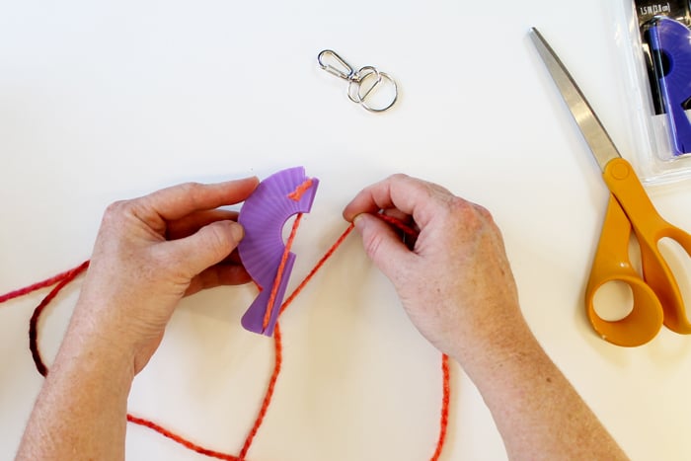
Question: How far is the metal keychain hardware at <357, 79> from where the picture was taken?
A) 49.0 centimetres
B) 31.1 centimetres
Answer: A)

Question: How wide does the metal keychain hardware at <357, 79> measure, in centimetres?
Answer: 2.4 centimetres

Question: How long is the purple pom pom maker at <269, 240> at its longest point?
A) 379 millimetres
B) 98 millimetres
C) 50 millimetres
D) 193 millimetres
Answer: B)

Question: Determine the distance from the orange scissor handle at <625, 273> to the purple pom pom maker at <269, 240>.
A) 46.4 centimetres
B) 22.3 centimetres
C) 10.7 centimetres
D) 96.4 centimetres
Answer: B)

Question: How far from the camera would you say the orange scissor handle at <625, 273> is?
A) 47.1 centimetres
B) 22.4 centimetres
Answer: A)

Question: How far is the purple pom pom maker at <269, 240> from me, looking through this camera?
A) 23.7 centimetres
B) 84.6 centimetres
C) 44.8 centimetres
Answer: C)

